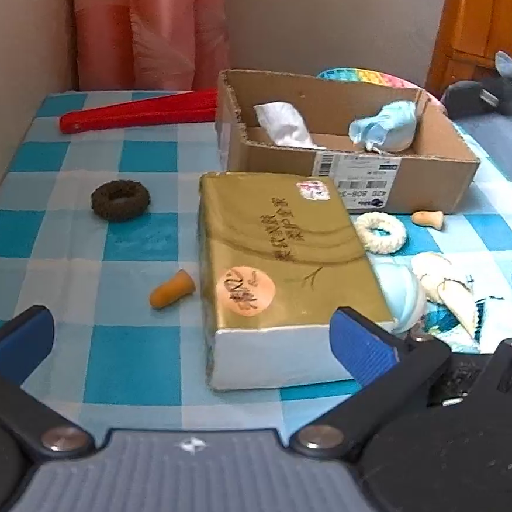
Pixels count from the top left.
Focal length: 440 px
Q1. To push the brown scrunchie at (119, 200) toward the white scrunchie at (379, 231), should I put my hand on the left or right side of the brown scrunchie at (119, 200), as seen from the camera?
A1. left

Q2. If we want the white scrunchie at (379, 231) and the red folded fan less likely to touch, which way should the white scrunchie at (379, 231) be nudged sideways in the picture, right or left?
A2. right

